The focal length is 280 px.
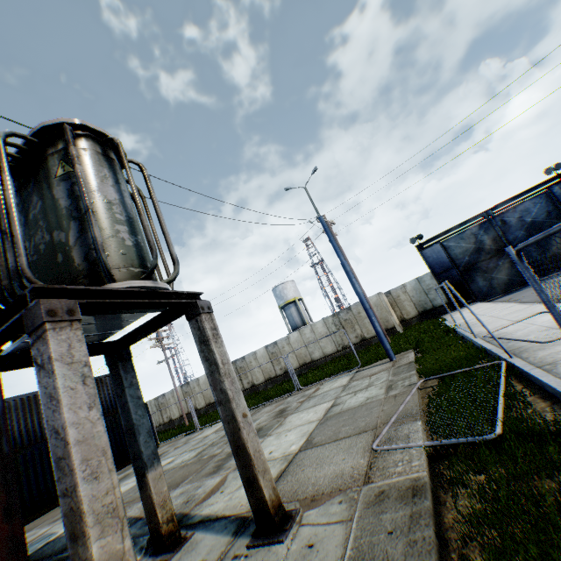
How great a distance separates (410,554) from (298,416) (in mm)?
7668

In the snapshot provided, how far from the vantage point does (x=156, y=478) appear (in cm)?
486

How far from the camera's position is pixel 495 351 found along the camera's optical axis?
24.4 ft

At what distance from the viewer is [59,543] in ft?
24.7

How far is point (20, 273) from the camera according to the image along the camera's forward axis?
3307 mm

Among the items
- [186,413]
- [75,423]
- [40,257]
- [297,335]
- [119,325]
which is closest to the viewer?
[75,423]

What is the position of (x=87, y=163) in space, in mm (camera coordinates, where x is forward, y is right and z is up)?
(4195, -2891, 1750)

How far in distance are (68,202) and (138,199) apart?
92 cm

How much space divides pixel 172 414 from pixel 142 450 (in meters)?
28.5

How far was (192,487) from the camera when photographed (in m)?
7.29

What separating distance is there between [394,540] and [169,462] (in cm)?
1196

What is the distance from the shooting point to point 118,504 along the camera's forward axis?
2412 millimetres

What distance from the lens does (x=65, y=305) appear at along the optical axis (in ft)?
9.18

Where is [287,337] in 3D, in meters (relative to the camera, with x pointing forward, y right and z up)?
(24.77, 0.66, -5.07)

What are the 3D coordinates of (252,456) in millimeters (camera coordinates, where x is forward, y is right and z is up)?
(4023, -396, -2521)

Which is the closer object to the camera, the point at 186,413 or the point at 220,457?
the point at 220,457

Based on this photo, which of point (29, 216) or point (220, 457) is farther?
point (220, 457)

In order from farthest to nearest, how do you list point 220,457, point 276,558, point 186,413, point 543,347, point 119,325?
point 186,413
point 220,457
point 543,347
point 119,325
point 276,558

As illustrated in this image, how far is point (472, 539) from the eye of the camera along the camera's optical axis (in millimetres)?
2674

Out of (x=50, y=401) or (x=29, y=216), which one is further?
(x=29, y=216)

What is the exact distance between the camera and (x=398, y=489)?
361 centimetres

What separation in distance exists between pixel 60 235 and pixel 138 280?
4.12 feet

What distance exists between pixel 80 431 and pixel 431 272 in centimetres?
2548
